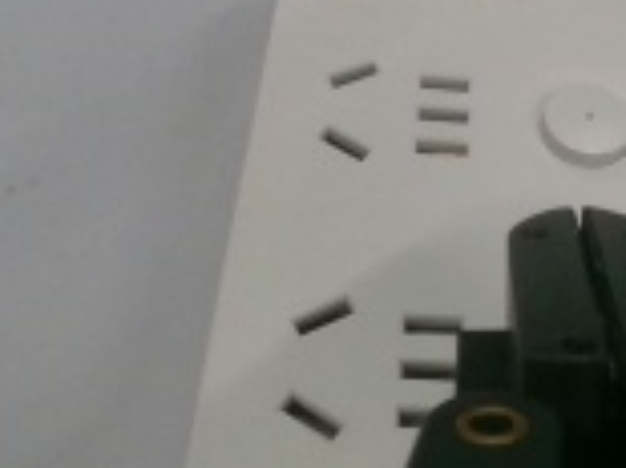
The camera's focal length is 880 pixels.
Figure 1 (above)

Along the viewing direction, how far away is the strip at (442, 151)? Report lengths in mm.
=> 129
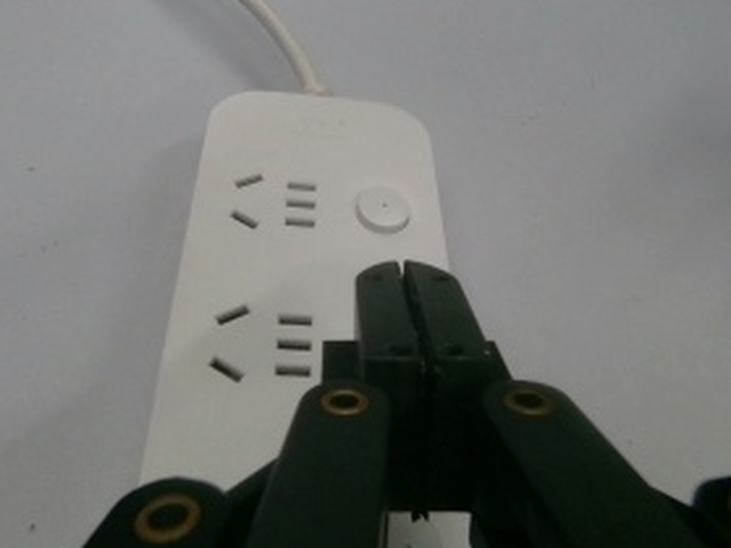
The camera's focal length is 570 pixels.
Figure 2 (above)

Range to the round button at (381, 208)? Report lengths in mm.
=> 153
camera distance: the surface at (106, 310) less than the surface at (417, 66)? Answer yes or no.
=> Yes.
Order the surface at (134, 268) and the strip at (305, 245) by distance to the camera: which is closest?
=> strip at (305, 245)
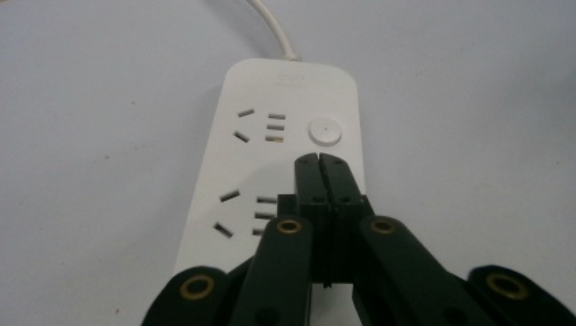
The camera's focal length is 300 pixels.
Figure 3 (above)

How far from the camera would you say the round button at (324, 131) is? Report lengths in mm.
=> 131
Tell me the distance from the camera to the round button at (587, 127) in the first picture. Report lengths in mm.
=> 128
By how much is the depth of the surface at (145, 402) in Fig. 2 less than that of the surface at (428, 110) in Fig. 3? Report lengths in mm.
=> 43
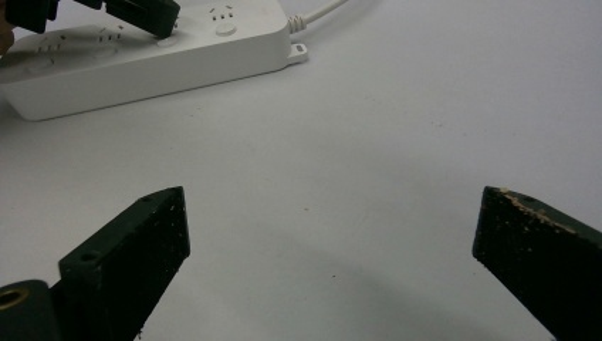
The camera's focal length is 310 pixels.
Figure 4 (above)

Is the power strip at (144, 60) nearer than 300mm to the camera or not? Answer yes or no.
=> Yes.
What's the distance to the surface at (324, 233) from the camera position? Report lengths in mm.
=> 153
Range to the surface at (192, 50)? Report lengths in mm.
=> 209
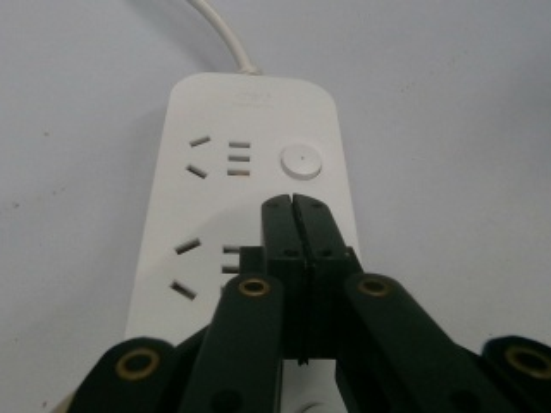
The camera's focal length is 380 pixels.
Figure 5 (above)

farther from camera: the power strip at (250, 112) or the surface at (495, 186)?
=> surface at (495, 186)
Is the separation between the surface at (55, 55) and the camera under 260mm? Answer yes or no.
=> Yes.
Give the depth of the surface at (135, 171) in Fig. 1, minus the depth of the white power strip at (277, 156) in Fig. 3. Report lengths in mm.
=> 43
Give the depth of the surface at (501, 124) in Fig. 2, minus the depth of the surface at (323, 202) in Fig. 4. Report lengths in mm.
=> 70
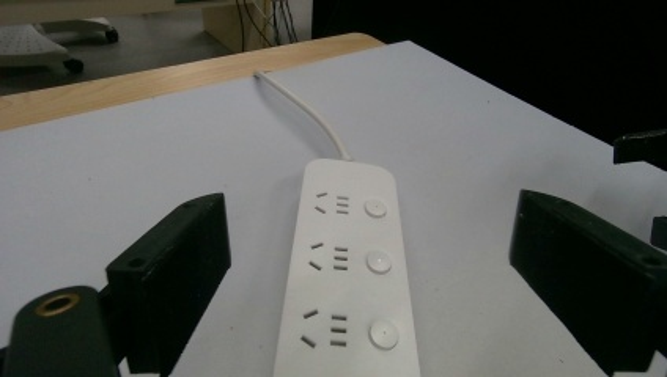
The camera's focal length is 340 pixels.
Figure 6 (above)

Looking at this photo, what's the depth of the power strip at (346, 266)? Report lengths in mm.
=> 193
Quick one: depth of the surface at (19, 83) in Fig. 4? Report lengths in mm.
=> 197
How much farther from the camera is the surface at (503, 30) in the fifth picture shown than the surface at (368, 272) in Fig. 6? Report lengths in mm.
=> 73
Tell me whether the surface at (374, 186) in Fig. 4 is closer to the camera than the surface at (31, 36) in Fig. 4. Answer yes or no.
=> Yes.
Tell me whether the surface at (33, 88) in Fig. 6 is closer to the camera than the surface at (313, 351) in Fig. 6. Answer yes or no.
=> No.
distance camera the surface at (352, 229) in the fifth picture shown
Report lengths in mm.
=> 117
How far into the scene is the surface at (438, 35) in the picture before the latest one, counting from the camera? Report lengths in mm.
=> 251
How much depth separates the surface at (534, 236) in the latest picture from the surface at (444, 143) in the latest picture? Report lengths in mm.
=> 264
